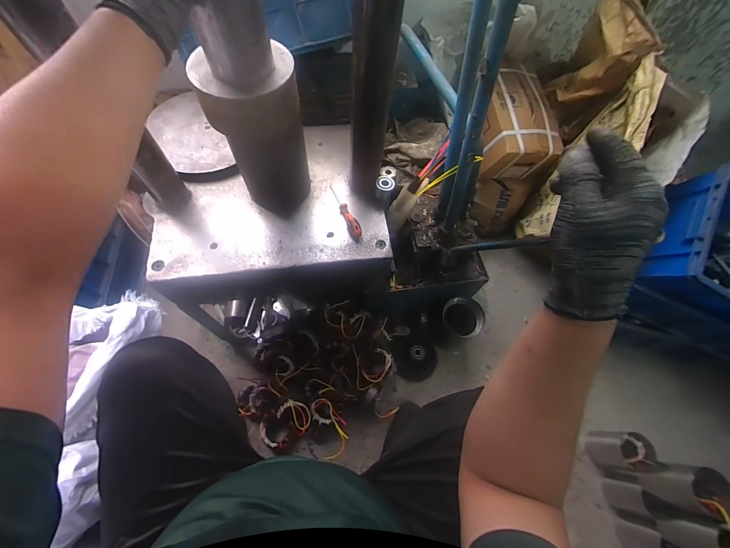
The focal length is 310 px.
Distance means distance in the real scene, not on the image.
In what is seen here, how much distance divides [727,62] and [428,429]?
6.592ft

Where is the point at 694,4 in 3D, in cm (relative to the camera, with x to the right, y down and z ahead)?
(113.3, -92.7, 106.6)

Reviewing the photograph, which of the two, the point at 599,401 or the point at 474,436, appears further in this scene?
the point at 599,401

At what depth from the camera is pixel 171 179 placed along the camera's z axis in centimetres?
58.0

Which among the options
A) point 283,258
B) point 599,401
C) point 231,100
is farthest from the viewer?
point 599,401

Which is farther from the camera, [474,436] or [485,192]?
[485,192]

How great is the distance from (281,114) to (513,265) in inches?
37.32

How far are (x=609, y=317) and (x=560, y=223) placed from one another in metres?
0.088

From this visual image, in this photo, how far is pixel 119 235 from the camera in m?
0.936

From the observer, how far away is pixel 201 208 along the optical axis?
2.097ft

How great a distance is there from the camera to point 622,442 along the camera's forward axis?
79.9cm

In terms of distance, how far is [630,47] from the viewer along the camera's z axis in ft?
2.377

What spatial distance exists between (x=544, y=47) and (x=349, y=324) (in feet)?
3.943

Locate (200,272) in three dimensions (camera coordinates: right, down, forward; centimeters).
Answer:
(-30.9, -0.3, 58.2)

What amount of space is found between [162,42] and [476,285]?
2.598ft

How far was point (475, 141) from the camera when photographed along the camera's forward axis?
0.527 m

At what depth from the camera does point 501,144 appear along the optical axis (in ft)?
3.071

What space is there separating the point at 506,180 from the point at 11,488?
1.216 meters

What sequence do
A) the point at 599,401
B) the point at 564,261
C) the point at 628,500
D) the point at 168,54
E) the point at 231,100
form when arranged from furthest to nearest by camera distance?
the point at 599,401, the point at 628,500, the point at 231,100, the point at 168,54, the point at 564,261

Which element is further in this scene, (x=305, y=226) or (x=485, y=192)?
(x=485, y=192)

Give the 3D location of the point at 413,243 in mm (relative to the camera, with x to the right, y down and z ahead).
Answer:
(119, -74, 750)

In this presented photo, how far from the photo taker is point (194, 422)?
18.90 inches

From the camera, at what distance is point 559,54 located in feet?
3.746
